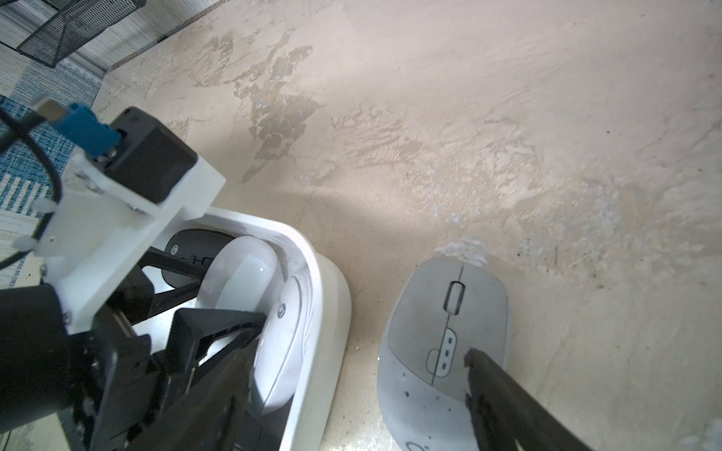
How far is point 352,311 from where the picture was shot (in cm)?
19.6

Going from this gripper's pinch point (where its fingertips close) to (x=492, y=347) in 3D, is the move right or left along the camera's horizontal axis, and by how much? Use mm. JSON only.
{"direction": "right", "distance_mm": 68}

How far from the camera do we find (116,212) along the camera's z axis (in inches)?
4.94

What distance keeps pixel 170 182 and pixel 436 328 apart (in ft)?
0.51

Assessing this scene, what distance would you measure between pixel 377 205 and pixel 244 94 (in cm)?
26.0

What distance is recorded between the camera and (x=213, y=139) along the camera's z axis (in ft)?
1.12

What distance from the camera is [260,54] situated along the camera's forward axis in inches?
14.02

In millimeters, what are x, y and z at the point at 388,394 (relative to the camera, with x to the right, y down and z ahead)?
(17, 86, 137)

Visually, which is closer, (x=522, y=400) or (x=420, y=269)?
(x=522, y=400)

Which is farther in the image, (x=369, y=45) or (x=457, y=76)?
(x=369, y=45)

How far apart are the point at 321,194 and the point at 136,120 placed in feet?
0.47

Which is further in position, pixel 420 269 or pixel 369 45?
pixel 369 45

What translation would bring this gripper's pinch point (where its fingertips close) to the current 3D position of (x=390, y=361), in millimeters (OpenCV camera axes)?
(18, 20, 43)

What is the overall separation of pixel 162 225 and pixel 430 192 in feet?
0.56

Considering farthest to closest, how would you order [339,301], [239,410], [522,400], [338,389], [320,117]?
[320,117]
[338,389]
[339,301]
[239,410]
[522,400]

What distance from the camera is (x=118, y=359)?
0.383ft

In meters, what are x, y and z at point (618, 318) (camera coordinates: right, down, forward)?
(0.139, 0.047, 0.134)

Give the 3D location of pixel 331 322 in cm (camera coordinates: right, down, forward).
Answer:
(-1.4, 5.2, 14.3)

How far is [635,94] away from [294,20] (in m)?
0.37

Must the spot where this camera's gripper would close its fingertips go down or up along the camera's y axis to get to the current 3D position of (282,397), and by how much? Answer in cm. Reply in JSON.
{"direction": "down", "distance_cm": 5.3}

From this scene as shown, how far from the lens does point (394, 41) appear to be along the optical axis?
0.841 ft

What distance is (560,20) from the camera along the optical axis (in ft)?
0.63

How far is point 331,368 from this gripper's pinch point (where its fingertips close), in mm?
76

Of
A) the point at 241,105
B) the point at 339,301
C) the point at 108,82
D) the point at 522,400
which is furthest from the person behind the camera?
the point at 108,82

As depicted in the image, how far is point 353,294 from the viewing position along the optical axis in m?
0.20

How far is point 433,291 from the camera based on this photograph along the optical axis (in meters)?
0.15

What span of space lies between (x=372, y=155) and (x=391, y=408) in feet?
0.58
